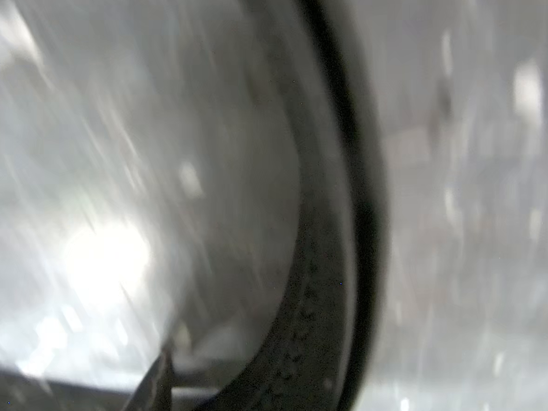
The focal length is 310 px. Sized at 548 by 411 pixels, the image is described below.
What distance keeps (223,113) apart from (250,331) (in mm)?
57

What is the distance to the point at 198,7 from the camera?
0.059 m

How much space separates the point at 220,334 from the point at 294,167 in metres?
0.049

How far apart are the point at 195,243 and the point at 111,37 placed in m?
0.046

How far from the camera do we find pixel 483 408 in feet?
0.361

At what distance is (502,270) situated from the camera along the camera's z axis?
0.090 meters

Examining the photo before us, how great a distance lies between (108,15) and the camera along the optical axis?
0.190ft

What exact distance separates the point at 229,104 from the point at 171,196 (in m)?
0.025

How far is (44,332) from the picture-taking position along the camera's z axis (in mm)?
83

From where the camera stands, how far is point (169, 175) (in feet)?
0.232

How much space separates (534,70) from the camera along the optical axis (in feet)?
0.235

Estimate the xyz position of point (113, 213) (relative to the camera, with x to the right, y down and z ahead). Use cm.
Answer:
(-3.9, 0.2, 7.3)

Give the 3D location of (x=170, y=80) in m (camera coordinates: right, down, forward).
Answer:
(-0.022, -0.025, 0.064)

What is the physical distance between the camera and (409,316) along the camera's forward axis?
3.67 inches

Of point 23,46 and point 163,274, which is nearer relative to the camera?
point 23,46

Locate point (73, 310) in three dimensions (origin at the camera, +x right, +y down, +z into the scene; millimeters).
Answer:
(-55, 27, 82)

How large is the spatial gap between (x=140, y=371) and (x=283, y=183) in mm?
68

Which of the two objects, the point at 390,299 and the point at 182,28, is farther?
the point at 390,299

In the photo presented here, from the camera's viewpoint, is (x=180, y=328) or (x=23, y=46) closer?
(x=23, y=46)

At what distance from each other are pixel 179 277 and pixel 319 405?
0.044 meters

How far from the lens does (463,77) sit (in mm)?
70
